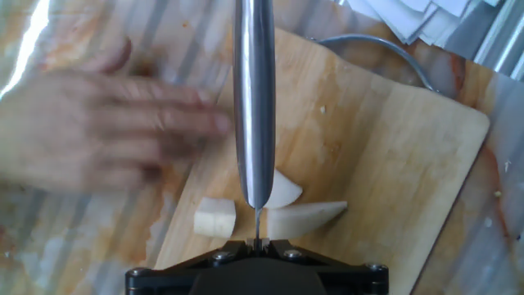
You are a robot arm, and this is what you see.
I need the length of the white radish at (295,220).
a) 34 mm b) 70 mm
b
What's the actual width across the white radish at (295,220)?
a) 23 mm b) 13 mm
a
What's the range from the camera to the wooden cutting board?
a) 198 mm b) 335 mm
b
